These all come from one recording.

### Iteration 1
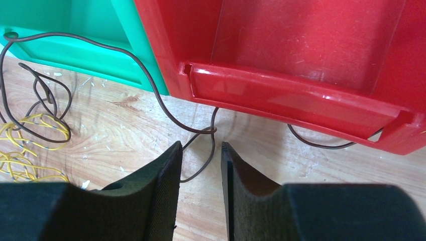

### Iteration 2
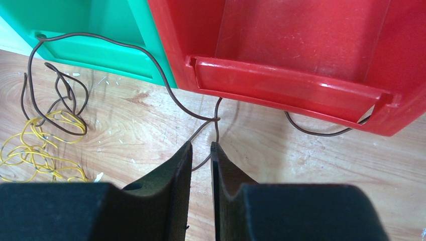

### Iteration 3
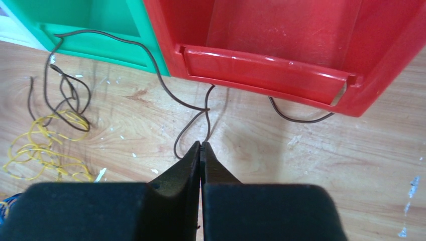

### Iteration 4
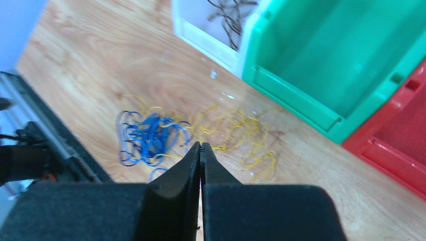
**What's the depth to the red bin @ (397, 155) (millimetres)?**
170 mm

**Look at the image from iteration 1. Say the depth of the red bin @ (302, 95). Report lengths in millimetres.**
95 mm

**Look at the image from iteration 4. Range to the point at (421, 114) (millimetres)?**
202 mm

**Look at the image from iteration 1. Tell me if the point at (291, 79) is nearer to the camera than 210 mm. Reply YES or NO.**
YES

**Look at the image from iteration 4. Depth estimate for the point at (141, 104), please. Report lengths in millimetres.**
343 mm

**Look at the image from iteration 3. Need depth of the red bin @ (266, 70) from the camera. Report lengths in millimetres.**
120 mm

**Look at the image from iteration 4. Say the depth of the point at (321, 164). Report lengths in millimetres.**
232 mm

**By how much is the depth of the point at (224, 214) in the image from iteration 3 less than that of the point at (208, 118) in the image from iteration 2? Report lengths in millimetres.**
134 mm

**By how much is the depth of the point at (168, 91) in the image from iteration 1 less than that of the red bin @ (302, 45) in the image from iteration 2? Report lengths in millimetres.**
20 mm

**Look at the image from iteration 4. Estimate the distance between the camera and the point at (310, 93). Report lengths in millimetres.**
242 mm

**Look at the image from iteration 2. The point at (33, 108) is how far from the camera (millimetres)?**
229 mm

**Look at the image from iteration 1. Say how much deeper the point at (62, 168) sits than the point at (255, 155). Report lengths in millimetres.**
52 mm

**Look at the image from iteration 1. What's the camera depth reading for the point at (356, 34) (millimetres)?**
120 mm

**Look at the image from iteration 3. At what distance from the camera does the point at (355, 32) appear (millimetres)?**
136 mm

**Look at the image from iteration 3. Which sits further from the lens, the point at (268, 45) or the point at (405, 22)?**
the point at (268, 45)

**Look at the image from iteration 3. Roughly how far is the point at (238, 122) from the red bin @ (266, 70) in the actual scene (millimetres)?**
59 mm

